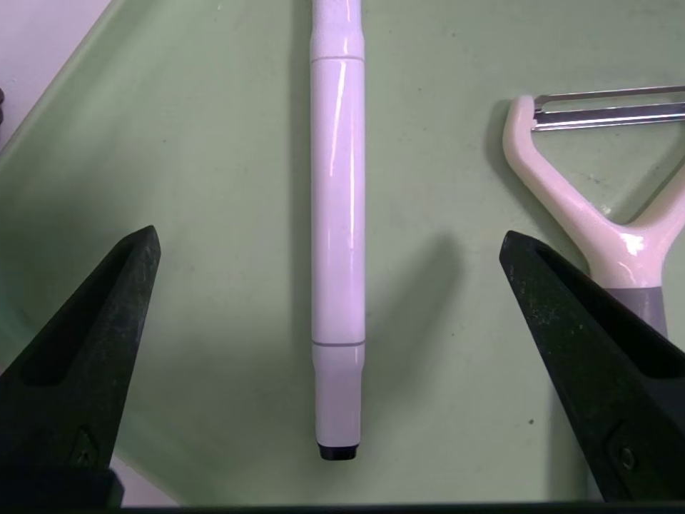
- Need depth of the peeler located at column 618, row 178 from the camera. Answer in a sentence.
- Measured from the camera, the peeler located at column 618, row 178 is 0.151 meters away.
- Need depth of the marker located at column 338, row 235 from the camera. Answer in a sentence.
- Measured from the camera, the marker located at column 338, row 235 is 0.132 meters away.
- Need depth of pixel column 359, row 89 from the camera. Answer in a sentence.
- Measured from the camera, pixel column 359, row 89 is 0.131 meters away.
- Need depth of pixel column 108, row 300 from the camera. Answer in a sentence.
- Measured from the camera, pixel column 108, row 300 is 0.087 meters away.
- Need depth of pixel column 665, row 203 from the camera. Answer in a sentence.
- Measured from the camera, pixel column 665, row 203 is 0.143 meters away.
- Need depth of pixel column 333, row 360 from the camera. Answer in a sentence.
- Measured from the camera, pixel column 333, row 360 is 0.134 meters away.
